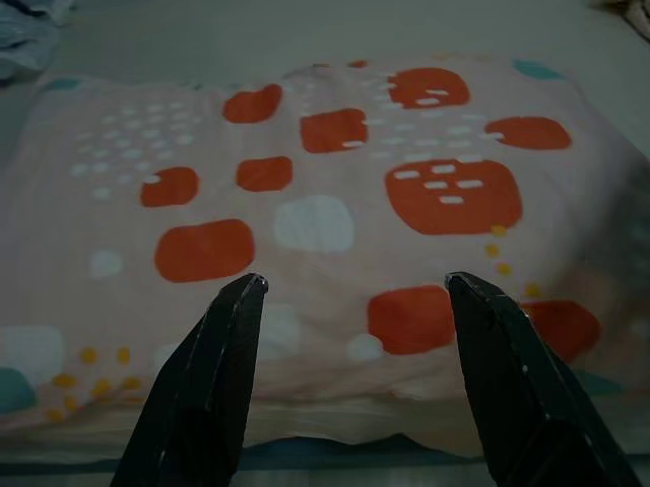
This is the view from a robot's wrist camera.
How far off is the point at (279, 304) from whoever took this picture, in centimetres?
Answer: 29.5 cm.
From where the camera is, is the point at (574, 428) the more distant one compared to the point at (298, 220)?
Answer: Nope.
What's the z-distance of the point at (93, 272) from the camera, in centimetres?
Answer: 31.9 cm.
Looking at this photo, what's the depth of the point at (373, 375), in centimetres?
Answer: 30.2 cm.
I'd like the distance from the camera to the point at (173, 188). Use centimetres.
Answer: 34.3 cm.
